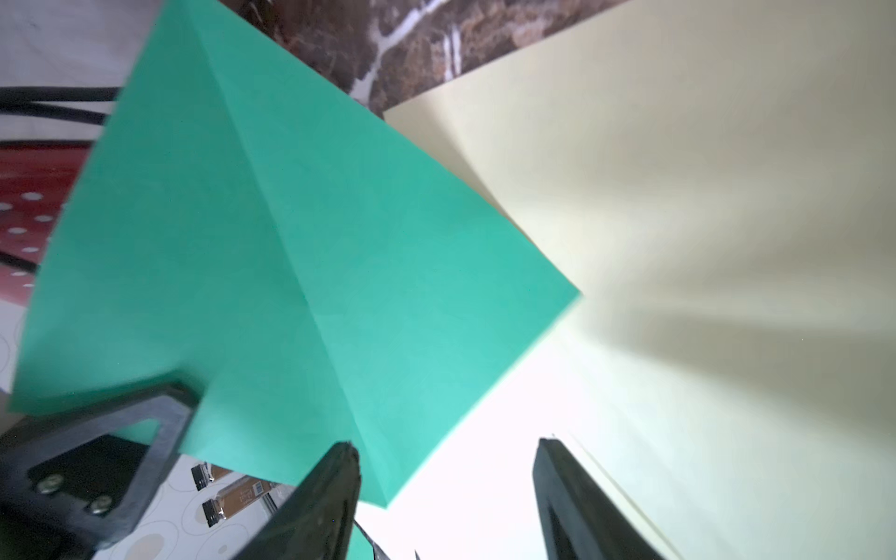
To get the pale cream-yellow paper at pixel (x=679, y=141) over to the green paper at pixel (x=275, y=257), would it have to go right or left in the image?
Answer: Left.
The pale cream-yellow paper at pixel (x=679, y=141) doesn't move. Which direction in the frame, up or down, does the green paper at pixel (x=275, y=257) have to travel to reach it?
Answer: Up.
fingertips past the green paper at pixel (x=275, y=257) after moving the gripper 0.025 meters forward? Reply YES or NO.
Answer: NO.
